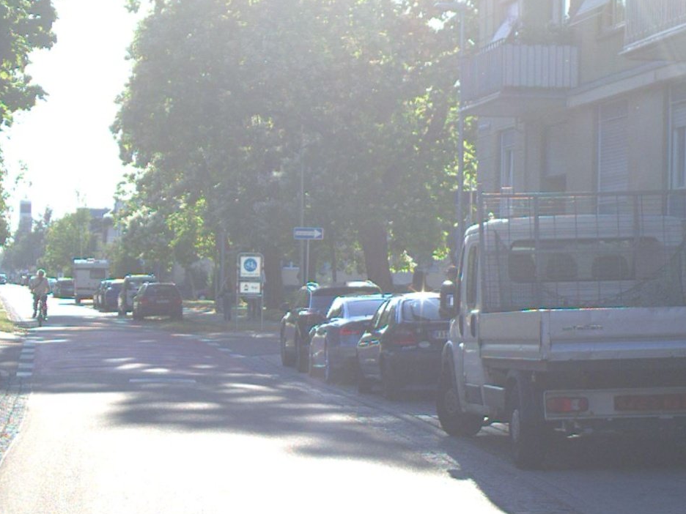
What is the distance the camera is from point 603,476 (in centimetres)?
2048

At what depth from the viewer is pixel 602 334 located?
20013 millimetres

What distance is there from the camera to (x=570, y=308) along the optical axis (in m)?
20.0

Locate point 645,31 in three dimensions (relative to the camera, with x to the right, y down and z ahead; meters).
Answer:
(4.90, -3.63, 40.90)

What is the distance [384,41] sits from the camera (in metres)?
72.0

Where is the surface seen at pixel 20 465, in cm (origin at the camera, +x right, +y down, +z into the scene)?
(-258, 166, 2005)

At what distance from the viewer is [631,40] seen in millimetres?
41908

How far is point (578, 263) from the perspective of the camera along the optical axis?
2347cm

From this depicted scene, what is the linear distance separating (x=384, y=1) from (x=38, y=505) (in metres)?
57.1

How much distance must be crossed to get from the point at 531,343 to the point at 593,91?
73.0 feet

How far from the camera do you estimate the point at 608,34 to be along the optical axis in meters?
43.6

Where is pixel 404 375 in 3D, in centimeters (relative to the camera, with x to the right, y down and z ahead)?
(82, 156, 3328)

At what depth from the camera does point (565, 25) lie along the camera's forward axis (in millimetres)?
44623

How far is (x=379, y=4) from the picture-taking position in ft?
238
